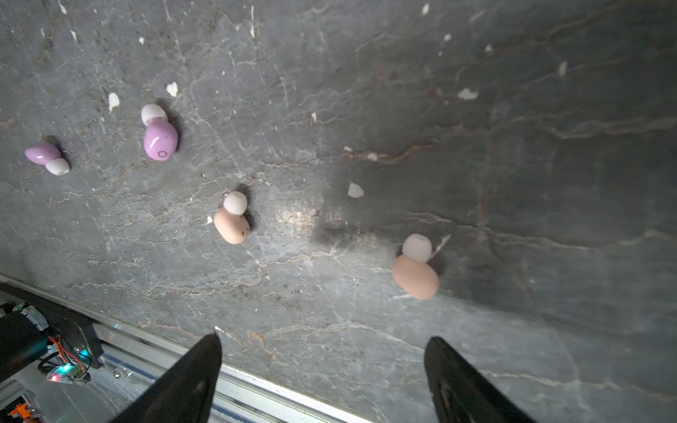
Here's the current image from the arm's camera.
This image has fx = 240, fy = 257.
<question>Who is nearer to the camera, the spot at (325, 64) or the spot at (59, 20)?</question>
<answer>spot at (325, 64)</answer>
<question>Find out if the spot at (327, 16) is farther than 20 cm from the camera</question>
<answer>no</answer>
<question>How far is the spot at (604, 379) away from the spot at (325, 64)? Report lengths in cm.</question>
<answer>17.7</answer>
<question>Distance of the spot at (327, 16) relative to the spot at (398, 124)? Report lengths in cm.</question>
<answer>4.9</answer>
<question>what depth is the spot at (345, 334) at
Report lengths in cm.</question>
<answer>14.7</answer>
<question>depth from camera for the spot at (604, 379)
Report lengths in cm.</question>
<answer>10.4</answer>
<question>Could you work out the distance between the spot at (59, 20) and the spot at (345, 334)? Report lengths in cm.</question>
<answer>24.5</answer>
<question>What's the z-distance of the spot at (398, 124) from the camera? Report lengths in cm.</question>
<answer>9.8</answer>
